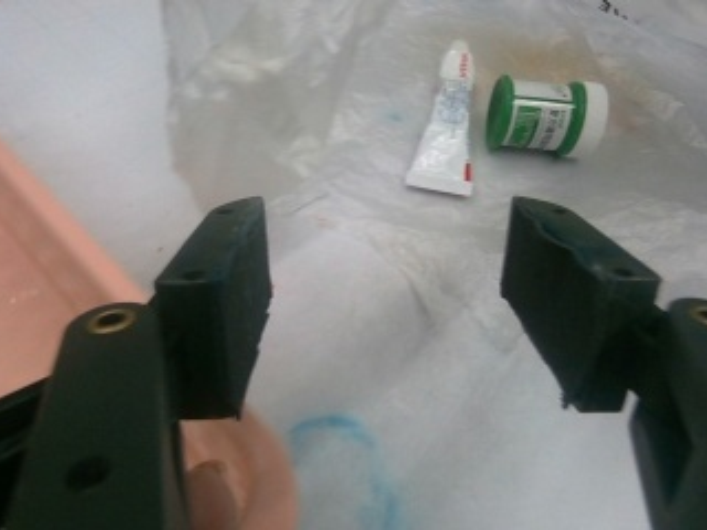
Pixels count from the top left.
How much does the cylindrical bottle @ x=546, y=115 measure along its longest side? 60 mm
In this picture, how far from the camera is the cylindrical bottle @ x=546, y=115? 251 mm
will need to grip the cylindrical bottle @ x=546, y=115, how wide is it 33 mm
